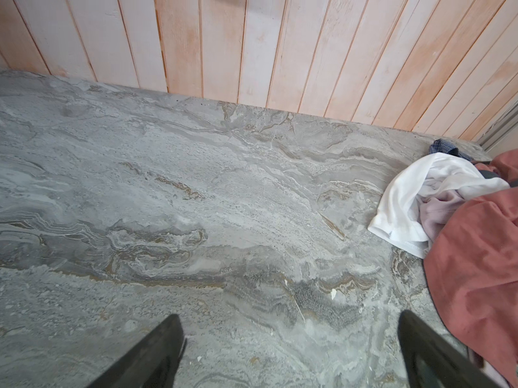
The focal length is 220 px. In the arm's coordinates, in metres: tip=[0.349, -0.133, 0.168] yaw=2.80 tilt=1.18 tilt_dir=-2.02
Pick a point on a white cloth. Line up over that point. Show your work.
White cloth: pixel (441, 171)
Spot straight below the gripper: (248, 364)
Error right in the picture: about 0.294 m
Error up in the picture: about 0.249 m
Picture right, in the arm's axes = (cos(yaw), sin(yaw)) = (cos(2.80), sin(2.80)) = (-0.942, 0.335)
Picture up, in the arm's axes = (-sin(yaw), cos(yaw)) = (-0.335, -0.942)
Move = error right * picture right + error up * picture up = 0.294 * (-0.942, 0.335) + 0.249 * (-0.335, -0.942) = (-0.360, -0.136) m
New position = tip + move = (0.349, -0.133) + (-0.360, -0.136) = (-0.011, -0.269) m
Distance to move = sqrt((-0.360)^2 + (-0.136)^2) = 0.385 m
Lined up to begin with (within 0.02 m)? 0.385 >= 0.02, so no
